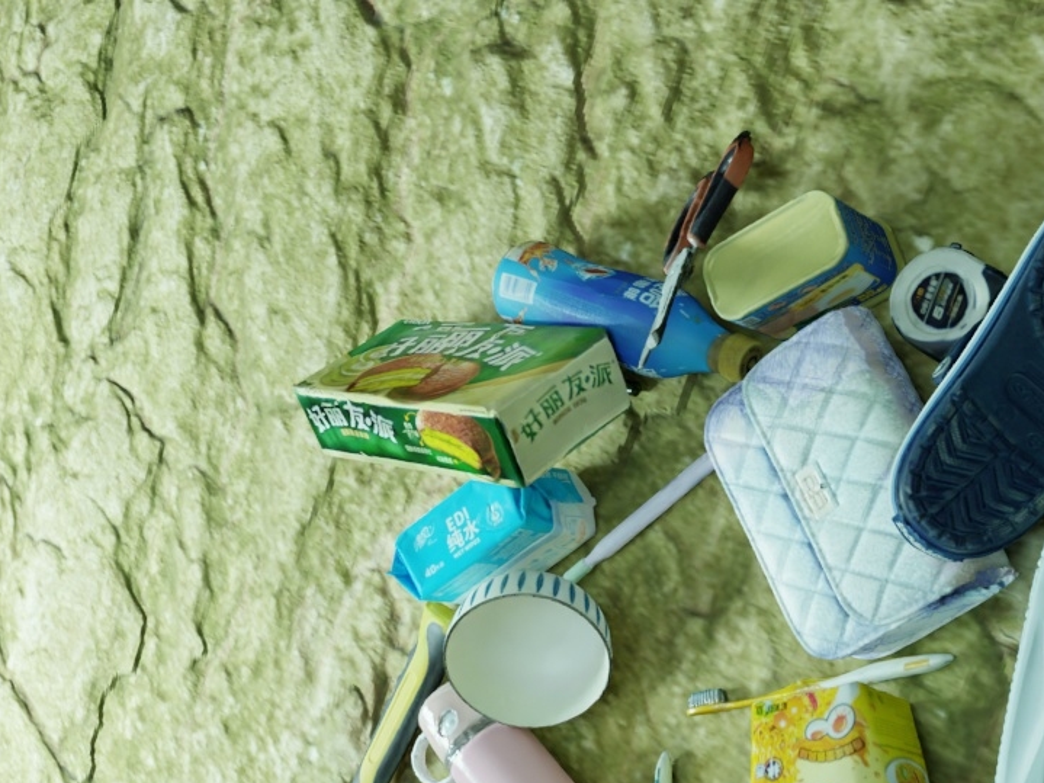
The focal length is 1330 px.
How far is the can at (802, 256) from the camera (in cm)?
83.6
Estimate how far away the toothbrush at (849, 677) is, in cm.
85.2
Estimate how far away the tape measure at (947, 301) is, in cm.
80.7
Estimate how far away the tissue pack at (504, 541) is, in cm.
96.0
